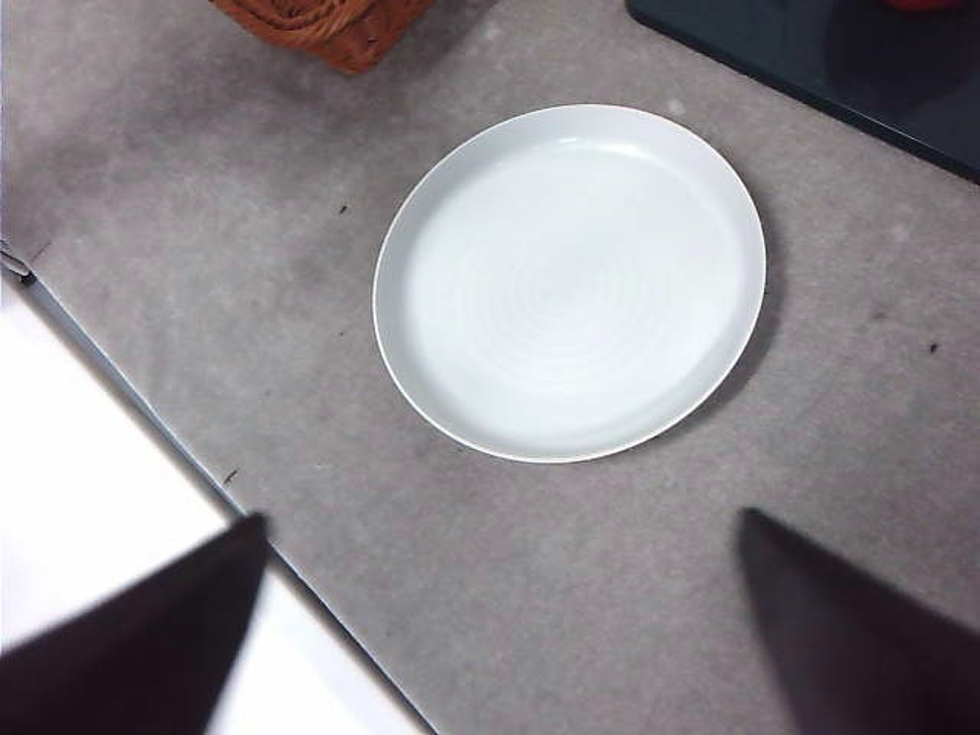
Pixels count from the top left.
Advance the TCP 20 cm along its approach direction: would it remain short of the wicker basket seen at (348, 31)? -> Yes.
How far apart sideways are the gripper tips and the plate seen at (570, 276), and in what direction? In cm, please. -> Right: 3.3 cm.
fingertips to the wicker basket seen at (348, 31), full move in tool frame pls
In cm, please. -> Left: 8.5 cm; up: 10.6 cm; forward: 32.1 cm.
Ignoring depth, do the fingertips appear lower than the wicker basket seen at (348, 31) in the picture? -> Yes.
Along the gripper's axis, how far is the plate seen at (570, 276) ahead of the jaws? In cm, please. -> 22.7 cm.
